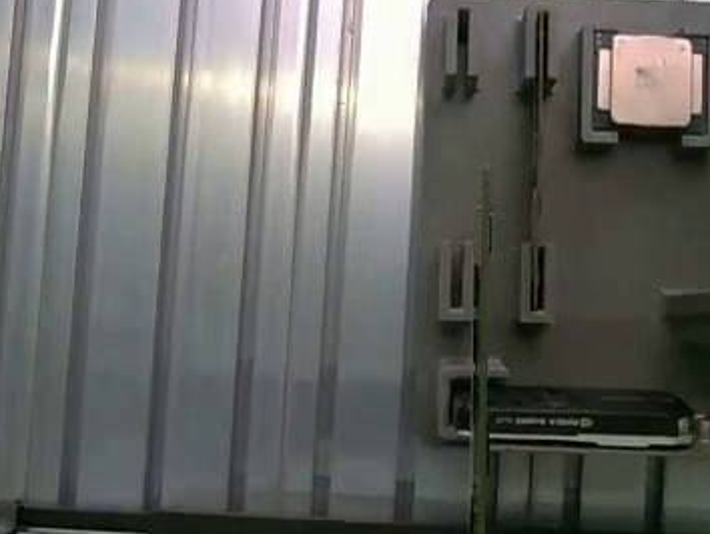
Operator: From where the camera sits, does the holder at pixel (x=600, y=241) lie nearer than the spot at (x=628, y=402)? Answer yes or no.
Robot: No.
Operator: I want to know how far the spot at (x=706, y=133) is from the camera. No need to be exact.
Robot: 355 mm.
Operator: how far is the spot at (x=430, y=472) from the holder at pixel (x=600, y=241) in real life
No need to be exact.
Robot: 136 mm.
Operator: How far apart are the spot at (x=550, y=17) and the spot at (x=51, y=404) in real space, point to point? No need to be exact.
Robot: 294 mm.
Operator: Please estimate how far the spot at (x=219, y=191) lies from the spot at (x=706, y=133). No need to be exact.
Robot: 232 mm.
Operator: Looking at this photo, what's the depth of the spot at (x=430, y=472)? No need to be exact.
Robot: 370 mm.
Operator: How far apart are the spot at (x=195, y=370) and the spot at (x=628, y=402) in real space, point to point? No need to be exact.
Robot: 199 mm.
